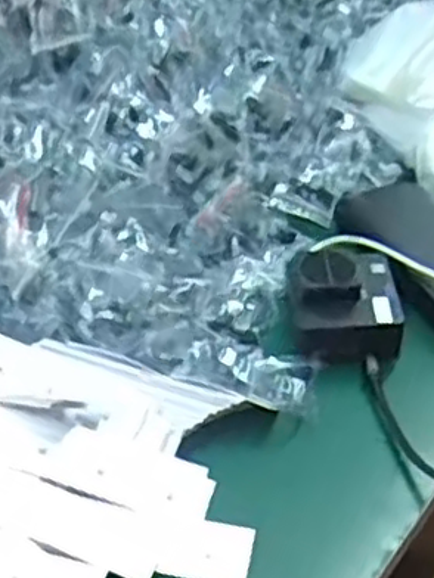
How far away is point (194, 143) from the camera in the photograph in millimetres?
730

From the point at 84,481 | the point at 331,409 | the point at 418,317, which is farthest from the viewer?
the point at 418,317

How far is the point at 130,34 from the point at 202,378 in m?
0.33

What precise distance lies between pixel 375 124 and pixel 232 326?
291 mm

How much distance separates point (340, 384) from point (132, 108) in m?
0.28

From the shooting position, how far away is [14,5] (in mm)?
753

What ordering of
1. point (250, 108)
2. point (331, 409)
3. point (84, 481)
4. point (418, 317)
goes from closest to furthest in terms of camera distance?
point (84, 481) < point (331, 409) < point (418, 317) < point (250, 108)

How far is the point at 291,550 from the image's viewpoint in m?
0.49

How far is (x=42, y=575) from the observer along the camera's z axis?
465 millimetres

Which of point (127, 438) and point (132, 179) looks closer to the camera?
point (127, 438)

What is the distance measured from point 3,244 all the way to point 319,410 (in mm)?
244

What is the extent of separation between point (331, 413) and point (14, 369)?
0.20m

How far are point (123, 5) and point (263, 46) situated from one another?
0.414 ft

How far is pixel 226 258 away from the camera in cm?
68.3

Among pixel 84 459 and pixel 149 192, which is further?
pixel 149 192

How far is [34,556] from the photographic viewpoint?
47.1 centimetres

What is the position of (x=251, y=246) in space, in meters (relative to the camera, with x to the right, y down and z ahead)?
(0.027, -0.031, 0.702)

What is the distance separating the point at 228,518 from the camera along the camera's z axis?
500mm

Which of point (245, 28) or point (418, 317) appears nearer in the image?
point (418, 317)

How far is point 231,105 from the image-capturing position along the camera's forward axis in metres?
0.77

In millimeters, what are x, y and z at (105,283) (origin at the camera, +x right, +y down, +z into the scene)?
(-72, -2, 607)

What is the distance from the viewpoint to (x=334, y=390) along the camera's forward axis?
59.1 cm

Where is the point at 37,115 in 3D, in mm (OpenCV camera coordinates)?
(-128, -123, 689)
